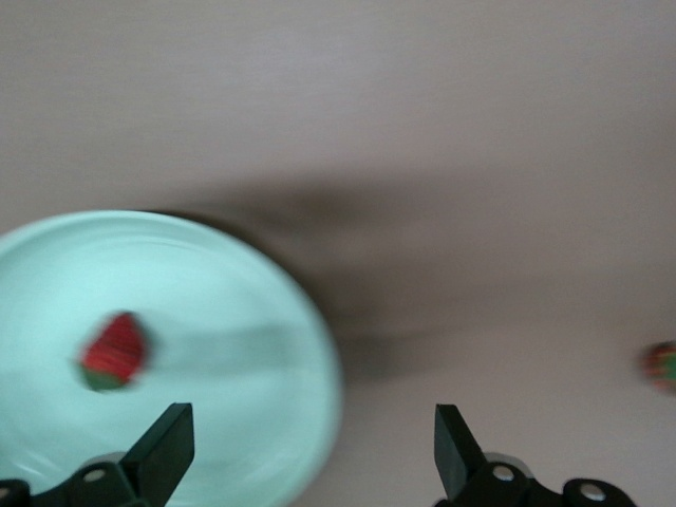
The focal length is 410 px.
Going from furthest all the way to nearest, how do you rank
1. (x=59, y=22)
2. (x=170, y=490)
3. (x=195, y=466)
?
1. (x=195, y=466)
2. (x=59, y=22)
3. (x=170, y=490)

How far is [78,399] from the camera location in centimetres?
22.8

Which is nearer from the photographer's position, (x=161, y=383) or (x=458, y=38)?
(x=458, y=38)

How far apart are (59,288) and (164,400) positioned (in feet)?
0.271

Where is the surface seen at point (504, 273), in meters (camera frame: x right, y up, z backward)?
(0.095, -0.009, -0.237)

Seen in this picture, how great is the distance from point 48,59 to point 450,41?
0.188 m

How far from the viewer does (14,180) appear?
19.7 cm

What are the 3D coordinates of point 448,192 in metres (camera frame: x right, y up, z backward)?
(0.058, 0.035, -0.220)

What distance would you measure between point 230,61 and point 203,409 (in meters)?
0.188

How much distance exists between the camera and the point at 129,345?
20.6cm

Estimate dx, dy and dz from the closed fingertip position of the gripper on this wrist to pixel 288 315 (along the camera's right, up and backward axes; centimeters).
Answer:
(-1.7, 3.2, -5.3)

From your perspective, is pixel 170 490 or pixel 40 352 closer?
pixel 170 490

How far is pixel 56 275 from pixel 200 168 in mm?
90

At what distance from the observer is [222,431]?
241 mm

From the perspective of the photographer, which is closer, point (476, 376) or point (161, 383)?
point (161, 383)

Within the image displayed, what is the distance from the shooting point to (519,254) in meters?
0.234

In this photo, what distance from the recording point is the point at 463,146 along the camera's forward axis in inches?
8.42

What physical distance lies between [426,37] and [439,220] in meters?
0.091

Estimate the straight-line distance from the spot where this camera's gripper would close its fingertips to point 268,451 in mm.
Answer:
98

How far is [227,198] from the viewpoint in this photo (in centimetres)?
21.0

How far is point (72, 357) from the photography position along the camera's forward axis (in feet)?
0.725

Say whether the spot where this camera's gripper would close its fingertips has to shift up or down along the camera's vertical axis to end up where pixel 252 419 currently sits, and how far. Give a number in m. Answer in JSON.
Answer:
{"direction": "down", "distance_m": 0.033}

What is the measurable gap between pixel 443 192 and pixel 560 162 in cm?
6.7

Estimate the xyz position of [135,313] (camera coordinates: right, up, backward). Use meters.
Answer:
(-0.110, -0.029, -0.217)

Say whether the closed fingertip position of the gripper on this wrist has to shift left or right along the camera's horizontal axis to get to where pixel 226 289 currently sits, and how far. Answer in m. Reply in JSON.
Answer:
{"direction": "left", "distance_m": 0.050}

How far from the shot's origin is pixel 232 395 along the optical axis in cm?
23.5

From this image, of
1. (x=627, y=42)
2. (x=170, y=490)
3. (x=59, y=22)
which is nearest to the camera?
(x=170, y=490)
